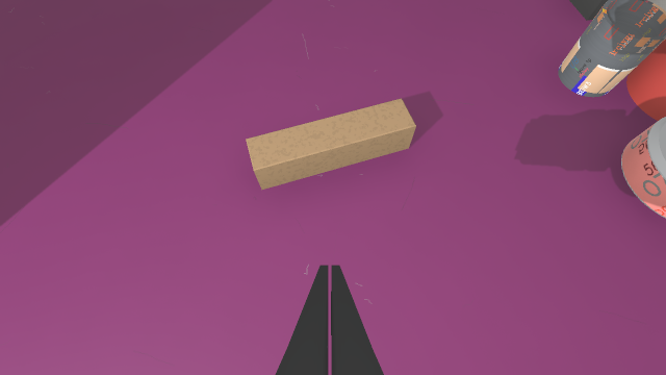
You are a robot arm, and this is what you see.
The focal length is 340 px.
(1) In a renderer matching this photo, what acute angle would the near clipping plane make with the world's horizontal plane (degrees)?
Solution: About 27°.
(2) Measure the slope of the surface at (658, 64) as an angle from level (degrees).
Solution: About 88°.
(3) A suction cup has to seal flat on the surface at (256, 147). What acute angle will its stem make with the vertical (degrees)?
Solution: About 0°.
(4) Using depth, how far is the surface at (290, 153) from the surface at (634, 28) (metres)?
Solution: About 0.31 metres.
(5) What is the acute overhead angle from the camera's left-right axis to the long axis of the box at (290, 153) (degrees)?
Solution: About 18°.
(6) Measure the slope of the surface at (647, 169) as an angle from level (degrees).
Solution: About 90°.
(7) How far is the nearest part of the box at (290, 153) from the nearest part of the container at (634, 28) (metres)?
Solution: About 0.16 metres.
